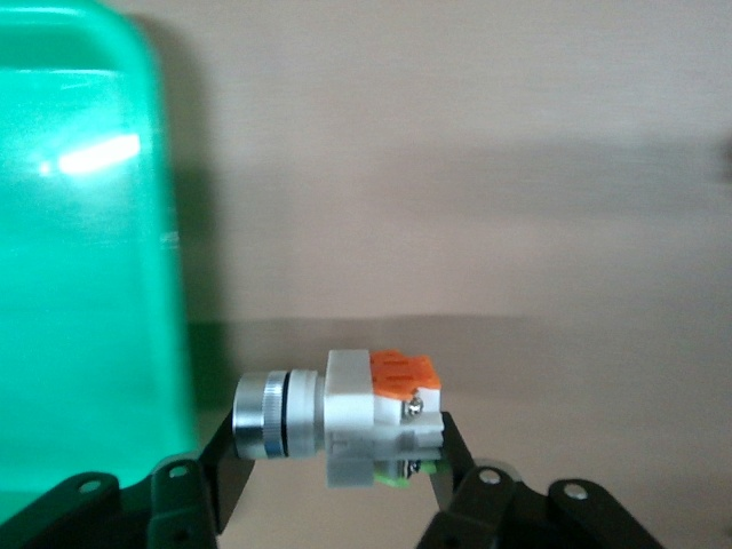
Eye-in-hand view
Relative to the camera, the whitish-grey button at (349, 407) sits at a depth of 123 mm.
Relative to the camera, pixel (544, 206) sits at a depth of 188 mm.
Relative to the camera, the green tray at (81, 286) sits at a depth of 205 mm.
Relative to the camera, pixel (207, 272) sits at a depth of 201 mm.
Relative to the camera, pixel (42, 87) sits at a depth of 182 mm.
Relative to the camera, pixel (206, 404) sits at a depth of 219 mm.
